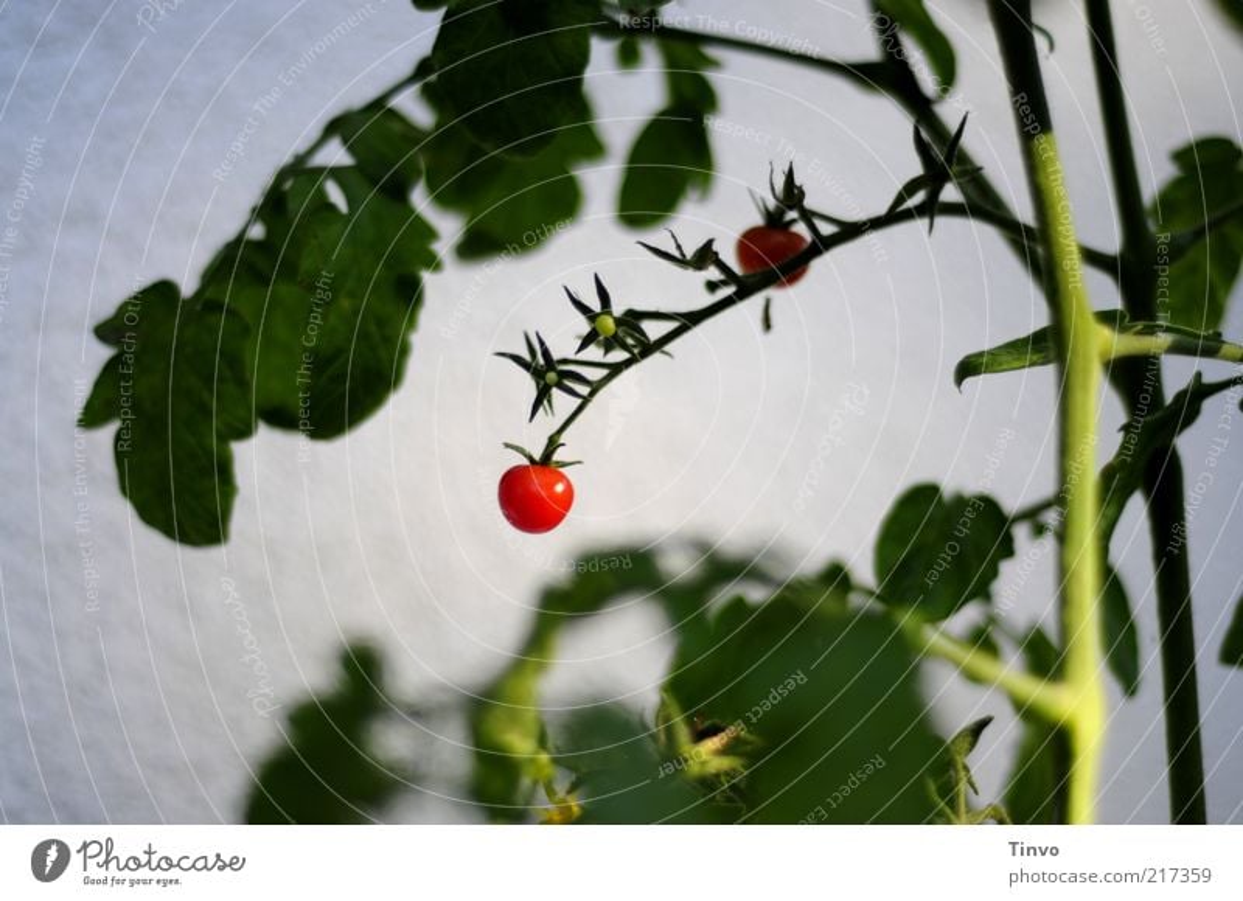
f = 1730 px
- the small red tomato at x=535, y=497 width: 2 centimetres
- real length of the tomato calyx at x=608, y=325: 3 centimetres
- the small red tomato at x=535, y=497 camera depth: 48 centimetres
